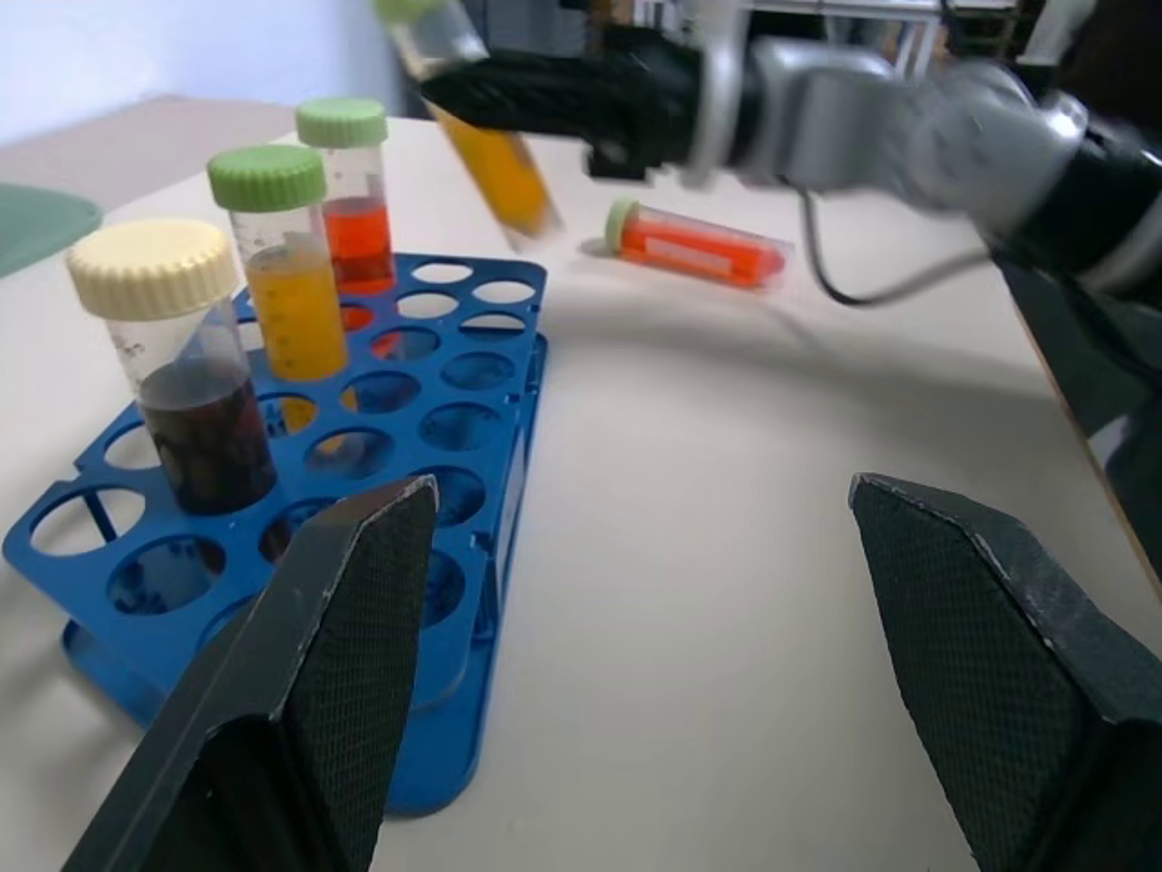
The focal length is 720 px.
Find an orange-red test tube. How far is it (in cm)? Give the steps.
Location: (698, 247)
Endpoints: (607, 225), (780, 272)
Size in the image = √((780 - 607)² + (272 - 225)²) = 179 px
True size ≈ 11.0 cm
Distance = focal length · true size / size in the image = 720 · 11.0 / 179 = 44.2 cm
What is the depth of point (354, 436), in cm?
24.8
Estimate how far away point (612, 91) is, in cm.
28.3
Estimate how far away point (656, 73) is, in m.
0.284
